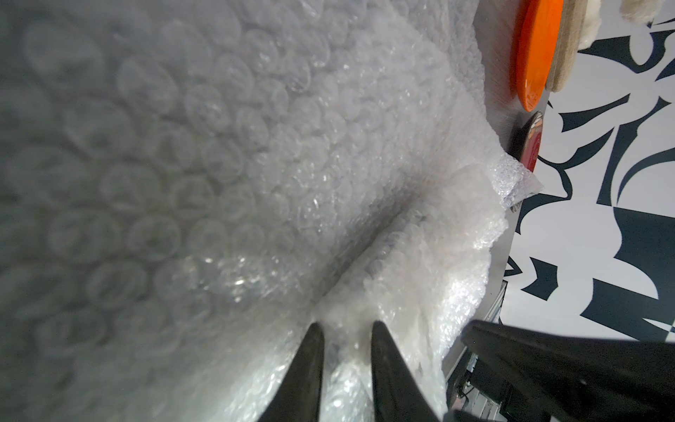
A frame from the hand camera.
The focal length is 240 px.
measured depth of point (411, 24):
4.4 inches
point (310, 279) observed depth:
4.3 inches
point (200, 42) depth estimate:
2.4 inches
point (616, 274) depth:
21.8 inches
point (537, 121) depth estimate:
15.4 inches
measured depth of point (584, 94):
21.7 inches
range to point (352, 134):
4.0 inches
